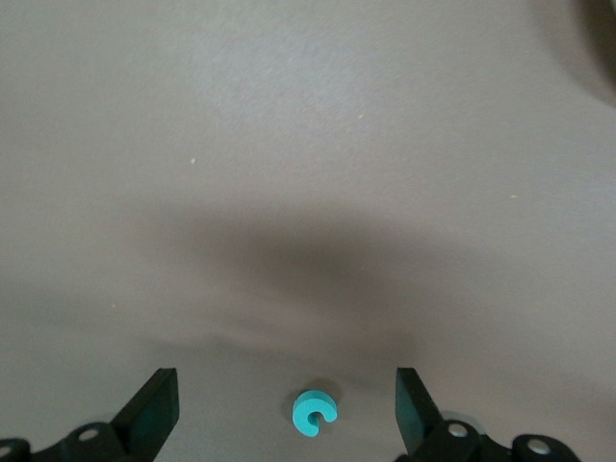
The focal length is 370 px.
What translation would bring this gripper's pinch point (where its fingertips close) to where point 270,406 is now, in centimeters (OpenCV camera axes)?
(-1.3, 3.8, 5.3)

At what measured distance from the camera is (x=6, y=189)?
0.187m

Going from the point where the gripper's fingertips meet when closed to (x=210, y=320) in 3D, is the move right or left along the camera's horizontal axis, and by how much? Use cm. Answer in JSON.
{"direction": "left", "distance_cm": 4.5}

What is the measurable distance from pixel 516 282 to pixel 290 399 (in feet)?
0.473

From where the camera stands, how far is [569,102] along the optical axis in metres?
0.185

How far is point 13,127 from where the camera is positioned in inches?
7.11

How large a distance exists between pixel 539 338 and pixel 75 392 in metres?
0.268

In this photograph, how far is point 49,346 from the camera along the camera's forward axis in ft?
0.676

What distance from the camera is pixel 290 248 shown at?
19.7 cm

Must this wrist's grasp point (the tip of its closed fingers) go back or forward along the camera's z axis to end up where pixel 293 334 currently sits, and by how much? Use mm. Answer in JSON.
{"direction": "forward", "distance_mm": 43}

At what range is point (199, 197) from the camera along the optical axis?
190 millimetres

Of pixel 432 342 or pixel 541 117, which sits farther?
pixel 432 342

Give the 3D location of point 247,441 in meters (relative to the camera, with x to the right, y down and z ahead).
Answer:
(-0.038, 0.124, 0.222)

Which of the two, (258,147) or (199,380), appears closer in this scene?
(258,147)

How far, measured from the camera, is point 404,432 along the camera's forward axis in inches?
5.26

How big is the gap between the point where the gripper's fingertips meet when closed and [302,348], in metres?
0.046

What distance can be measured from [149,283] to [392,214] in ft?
0.440

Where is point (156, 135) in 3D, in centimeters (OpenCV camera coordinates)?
(-7.6, -4.9, 18.3)

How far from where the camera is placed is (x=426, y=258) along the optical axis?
20.1 centimetres

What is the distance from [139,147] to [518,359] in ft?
0.780

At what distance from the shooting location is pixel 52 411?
214mm

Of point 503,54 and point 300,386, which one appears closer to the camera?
point 503,54

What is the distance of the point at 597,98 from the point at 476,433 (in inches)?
6.96

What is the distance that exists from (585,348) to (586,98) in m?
0.139

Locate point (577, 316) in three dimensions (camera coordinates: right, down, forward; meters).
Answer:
(0.151, 0.046, 0.210)
